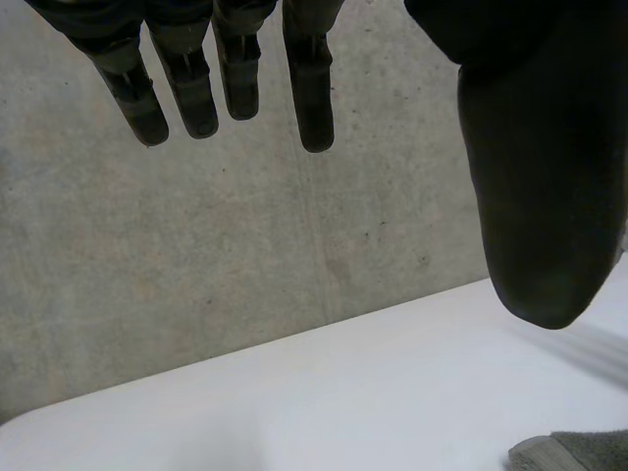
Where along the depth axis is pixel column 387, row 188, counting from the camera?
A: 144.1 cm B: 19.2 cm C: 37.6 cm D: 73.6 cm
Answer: D
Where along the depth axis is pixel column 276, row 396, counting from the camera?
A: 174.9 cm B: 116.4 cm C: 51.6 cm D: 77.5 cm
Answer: C
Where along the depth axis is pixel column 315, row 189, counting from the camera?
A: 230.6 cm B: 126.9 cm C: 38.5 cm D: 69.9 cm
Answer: D
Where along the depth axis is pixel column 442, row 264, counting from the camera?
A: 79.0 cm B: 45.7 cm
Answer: A
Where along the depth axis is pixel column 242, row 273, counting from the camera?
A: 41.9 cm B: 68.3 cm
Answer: B
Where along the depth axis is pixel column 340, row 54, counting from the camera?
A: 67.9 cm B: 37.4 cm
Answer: A
